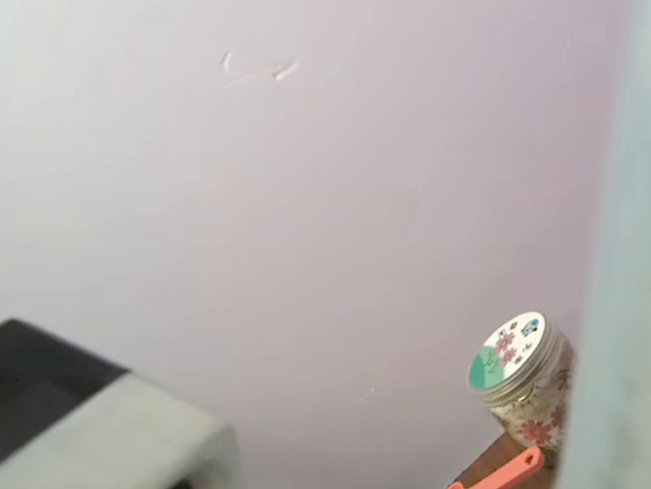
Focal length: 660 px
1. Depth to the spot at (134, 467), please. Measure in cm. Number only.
10.7
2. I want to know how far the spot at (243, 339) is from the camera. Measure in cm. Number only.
61.2
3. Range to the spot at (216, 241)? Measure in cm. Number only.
59.4
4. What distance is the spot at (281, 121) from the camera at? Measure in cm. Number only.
57.3
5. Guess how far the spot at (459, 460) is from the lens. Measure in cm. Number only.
64.1
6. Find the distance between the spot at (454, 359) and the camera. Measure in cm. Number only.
62.0
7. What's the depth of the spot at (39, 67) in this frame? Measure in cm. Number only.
56.0
